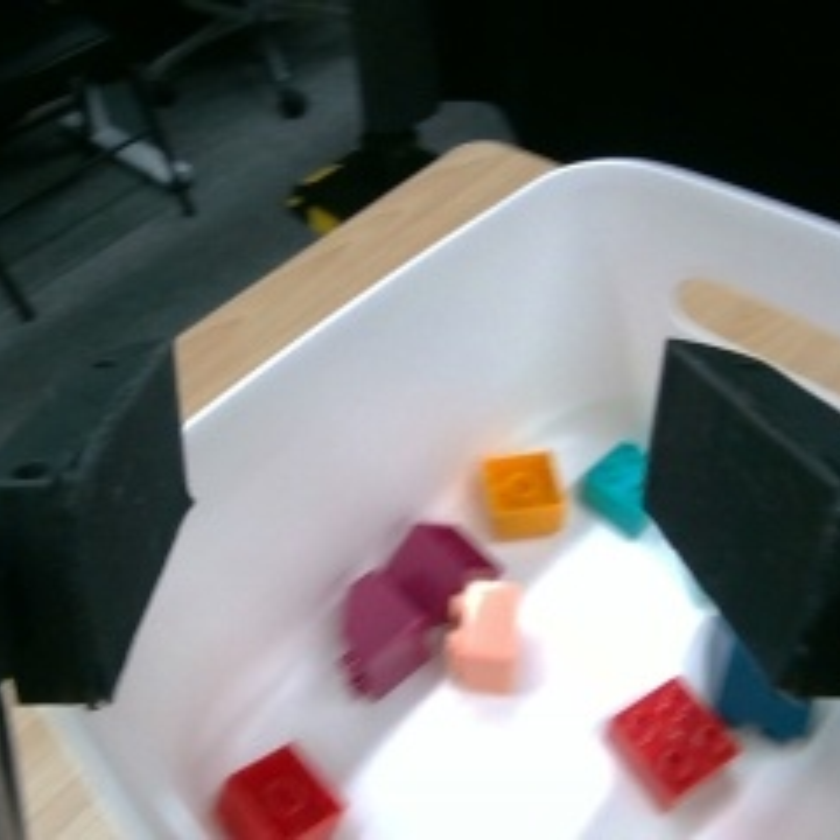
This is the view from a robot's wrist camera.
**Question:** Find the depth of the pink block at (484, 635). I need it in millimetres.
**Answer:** 280 millimetres.

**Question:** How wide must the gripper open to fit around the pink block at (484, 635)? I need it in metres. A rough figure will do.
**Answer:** 0.03 metres.

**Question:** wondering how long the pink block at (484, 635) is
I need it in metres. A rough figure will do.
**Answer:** 0.04 metres.

